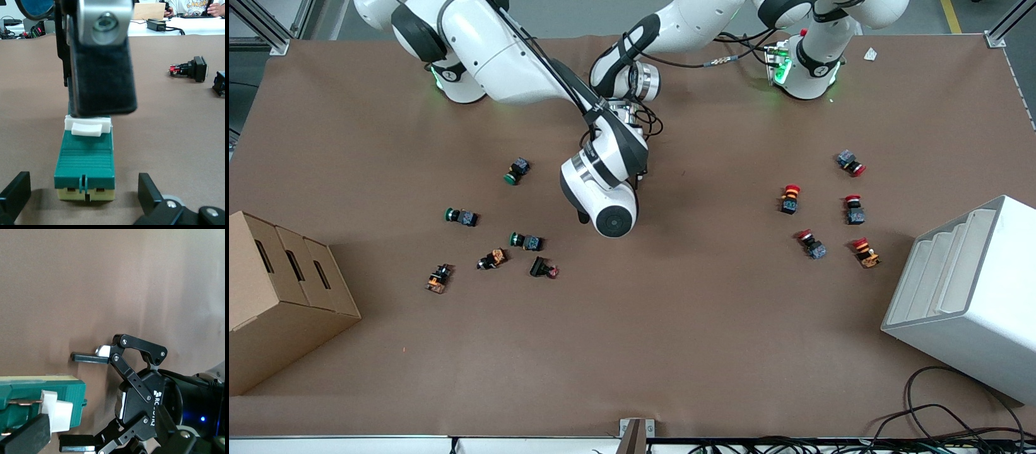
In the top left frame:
wrist camera: gripper needs up or down to point at the load switch near [85, 164]? Use a full sentence.
In this camera frame, the fingers aim at the load switch near [85, 164] once they move up.
Give me the range from the camera to the load switch near [85, 164]. Use a full sentence.
The range from the camera to the load switch near [85, 164] is 13.4 centimetres.
